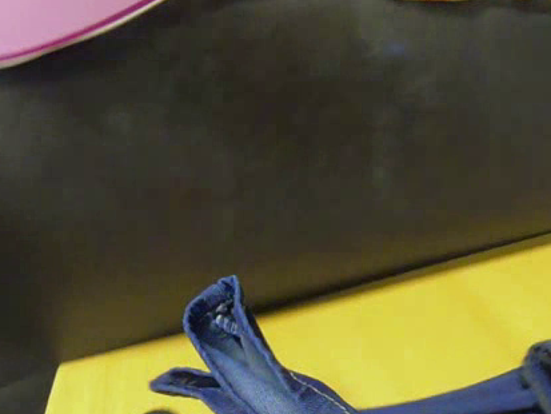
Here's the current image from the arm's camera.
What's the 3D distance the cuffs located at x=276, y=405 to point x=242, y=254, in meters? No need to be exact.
0.27 m.
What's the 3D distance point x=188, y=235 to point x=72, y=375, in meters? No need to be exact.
0.23 m.
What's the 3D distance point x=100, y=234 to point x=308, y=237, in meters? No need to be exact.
0.20 m.
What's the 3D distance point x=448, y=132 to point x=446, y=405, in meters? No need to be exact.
0.28 m.
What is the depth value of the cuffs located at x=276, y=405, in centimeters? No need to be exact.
15 cm.
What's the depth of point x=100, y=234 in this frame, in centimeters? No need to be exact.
38 cm.
